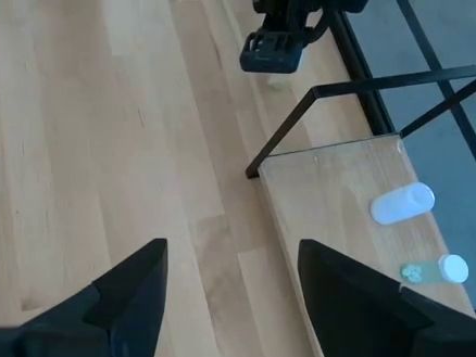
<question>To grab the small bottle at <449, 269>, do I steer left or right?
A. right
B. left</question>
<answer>A</answer>
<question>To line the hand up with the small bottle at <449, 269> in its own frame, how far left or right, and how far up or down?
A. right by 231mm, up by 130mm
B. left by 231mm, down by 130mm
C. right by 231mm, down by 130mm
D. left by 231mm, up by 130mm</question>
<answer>C</answer>
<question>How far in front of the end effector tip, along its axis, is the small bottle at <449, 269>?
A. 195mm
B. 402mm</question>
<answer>A</answer>
